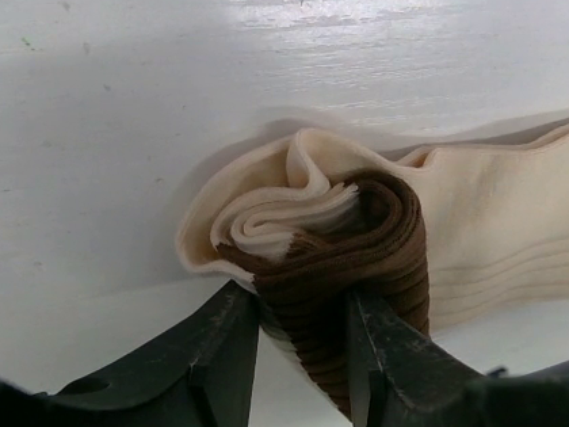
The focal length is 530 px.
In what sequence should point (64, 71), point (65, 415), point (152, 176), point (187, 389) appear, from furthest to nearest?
1. point (152, 176)
2. point (64, 71)
3. point (187, 389)
4. point (65, 415)

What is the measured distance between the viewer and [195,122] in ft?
0.41

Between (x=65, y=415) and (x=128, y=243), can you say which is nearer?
(x=65, y=415)

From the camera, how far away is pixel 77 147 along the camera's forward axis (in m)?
0.12

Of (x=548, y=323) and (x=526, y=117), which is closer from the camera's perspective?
(x=526, y=117)

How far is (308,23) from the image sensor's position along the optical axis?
0.391 feet

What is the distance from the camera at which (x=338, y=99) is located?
0.438 ft

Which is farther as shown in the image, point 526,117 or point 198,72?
point 526,117

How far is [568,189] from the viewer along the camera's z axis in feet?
0.57

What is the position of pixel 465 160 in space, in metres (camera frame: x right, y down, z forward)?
(0.052, -0.015, 0.151)

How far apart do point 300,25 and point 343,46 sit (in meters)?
0.01

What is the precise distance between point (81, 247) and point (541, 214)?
14.4 cm

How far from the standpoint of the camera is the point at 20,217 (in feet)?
0.42

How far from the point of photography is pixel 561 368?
27.2 centimetres

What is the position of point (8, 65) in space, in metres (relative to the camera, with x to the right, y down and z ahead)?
(-0.053, -0.029, 0.107)

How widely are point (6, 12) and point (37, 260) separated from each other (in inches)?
2.37

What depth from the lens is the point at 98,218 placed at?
13.3cm

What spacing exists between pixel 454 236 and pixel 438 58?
0.194 feet

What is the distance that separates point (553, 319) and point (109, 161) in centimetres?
20.9

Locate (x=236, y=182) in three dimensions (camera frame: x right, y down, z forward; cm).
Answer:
(-1.2, -0.8, 13.6)

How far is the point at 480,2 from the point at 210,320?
0.10 m

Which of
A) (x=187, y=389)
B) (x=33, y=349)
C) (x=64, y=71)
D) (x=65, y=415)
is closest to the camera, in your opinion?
(x=65, y=415)

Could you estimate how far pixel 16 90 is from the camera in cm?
11.0
